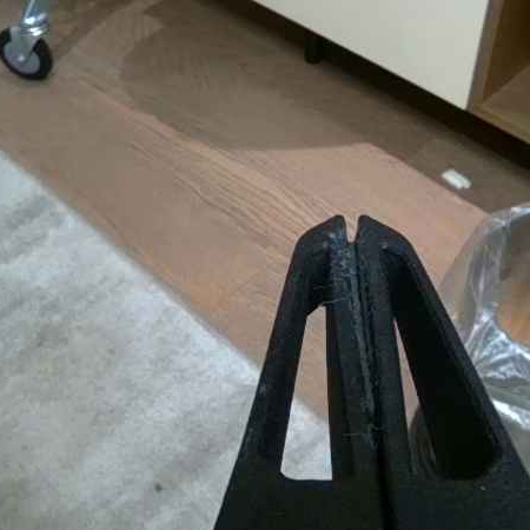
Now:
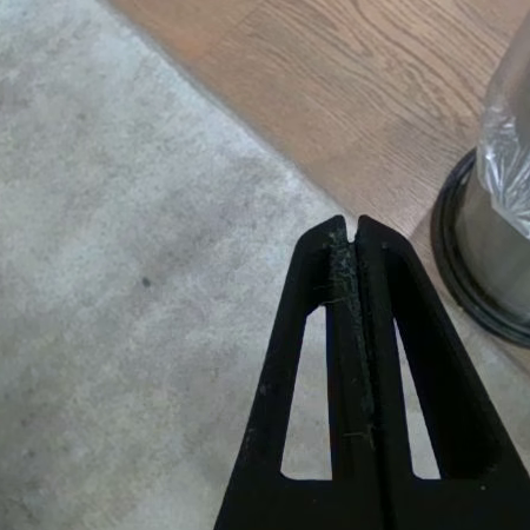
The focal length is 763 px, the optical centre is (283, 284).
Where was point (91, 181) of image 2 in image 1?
[116, 403]
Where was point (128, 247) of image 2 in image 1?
[144, 458]
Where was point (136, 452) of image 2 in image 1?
out of view
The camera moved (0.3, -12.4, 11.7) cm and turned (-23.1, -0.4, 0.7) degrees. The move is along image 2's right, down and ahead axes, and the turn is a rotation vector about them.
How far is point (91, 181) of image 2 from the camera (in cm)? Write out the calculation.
Match in image 1: (116, 403)
Lens distortion: small
Corrected for the turn = (116, 403) rotated by (23.1, 0.4, -0.7) degrees = (118, 93)
Disparity in y = 93 - 181 = -88 px
Pixels from centre = 93 - 284 = -191 px
Depth = (focal length · move down - pixels from centre · move ahead) / disparity = (763 · (-12.4) - (-191) · 11.7) / (-88) = (-9461.2 - (-2234.7)) / (-88) = -7226.5 / (-88) = 82.1 cm
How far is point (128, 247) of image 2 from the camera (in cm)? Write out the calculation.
Match in image 1: (144, 458)
Lens distortion: small
Corrected for the turn = (144, 458) rotated by (23.1, 0.4, -0.7) degrees = (151, 148)
Disparity in y = 148 - 247 = -99 px
Pixels from centre = 148 - 284 = -136 px
Depth = (focal length · move down - pixels from centre · move ahead) / disparity = (763 · (-12.4) - (-136) · 11.7) / (-99) = (-9461.2 - (-1591.2)) / (-99) = -7870 / (-99) = 79.5 cm
